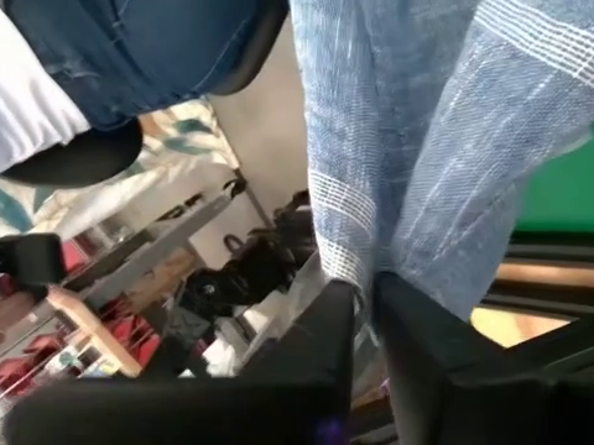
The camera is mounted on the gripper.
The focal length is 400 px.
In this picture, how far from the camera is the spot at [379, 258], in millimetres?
104 millimetres
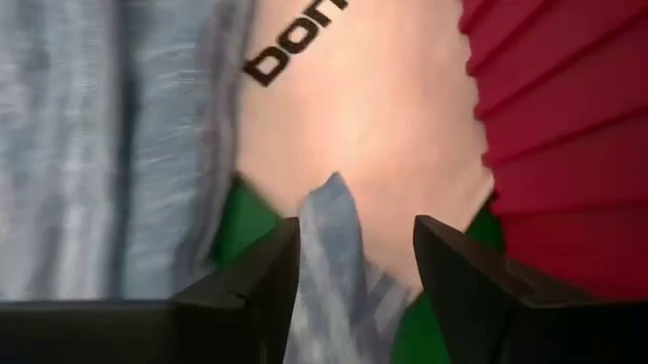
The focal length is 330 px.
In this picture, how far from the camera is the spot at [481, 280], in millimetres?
68 millimetres
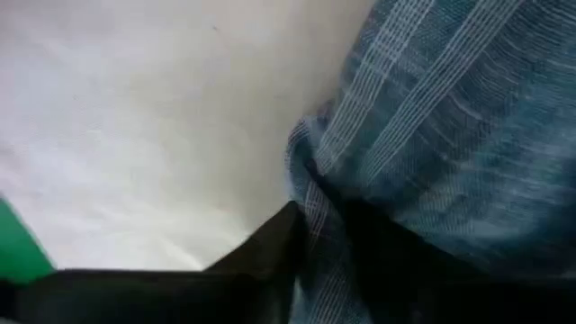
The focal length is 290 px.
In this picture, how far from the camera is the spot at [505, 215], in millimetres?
100 millimetres
